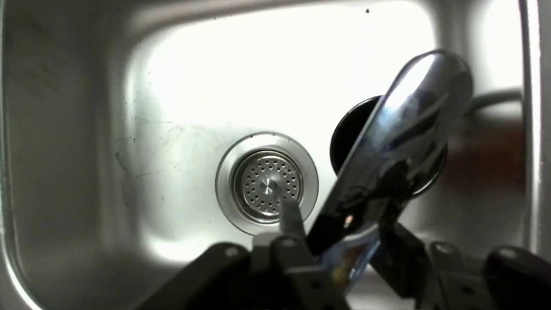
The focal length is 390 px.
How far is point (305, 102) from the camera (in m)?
0.442
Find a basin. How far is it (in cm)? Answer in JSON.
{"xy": [135, 86], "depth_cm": 48.3}
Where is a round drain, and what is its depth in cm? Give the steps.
Pixel: (266, 173)
Endpoints: (218, 199), (313, 164)
Size in pixels = √((313 - 218)² + (199 - 164)²) = 101 px
Physical size ≈ 12.2 cm
Distance = focal length · physical size / size in pixels = 390 · 12.2 / 101 = 47.1 cm
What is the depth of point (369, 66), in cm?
42.2
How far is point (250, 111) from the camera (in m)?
0.458
